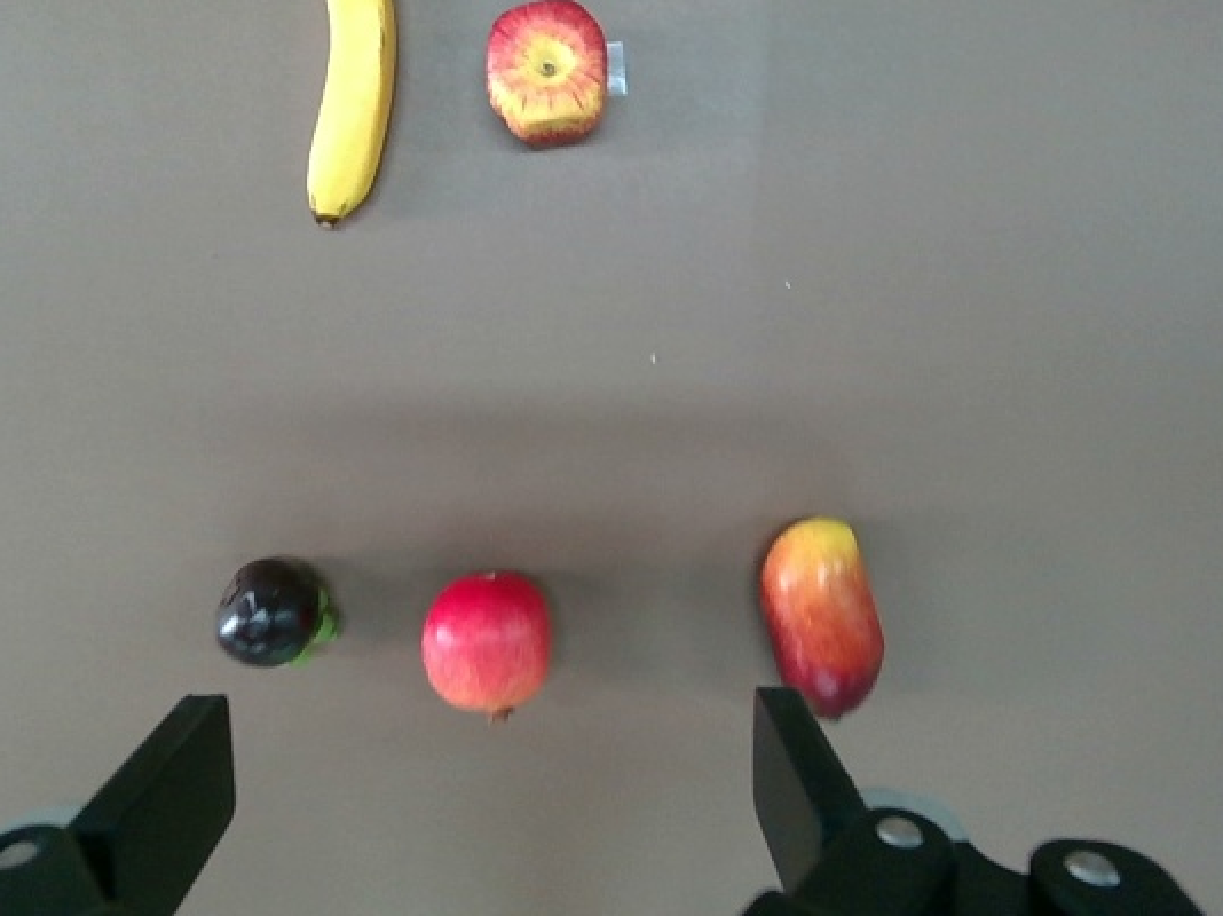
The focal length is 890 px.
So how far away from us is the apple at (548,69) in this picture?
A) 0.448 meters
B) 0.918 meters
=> A)
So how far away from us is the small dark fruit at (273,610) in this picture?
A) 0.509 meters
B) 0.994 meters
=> A)
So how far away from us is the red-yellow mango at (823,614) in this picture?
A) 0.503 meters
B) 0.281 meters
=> A)
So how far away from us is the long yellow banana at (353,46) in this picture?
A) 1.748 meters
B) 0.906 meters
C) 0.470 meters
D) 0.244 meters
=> C)
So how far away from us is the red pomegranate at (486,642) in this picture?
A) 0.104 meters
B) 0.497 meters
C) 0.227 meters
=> B)
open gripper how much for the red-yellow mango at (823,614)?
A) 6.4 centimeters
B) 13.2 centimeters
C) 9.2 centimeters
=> A)
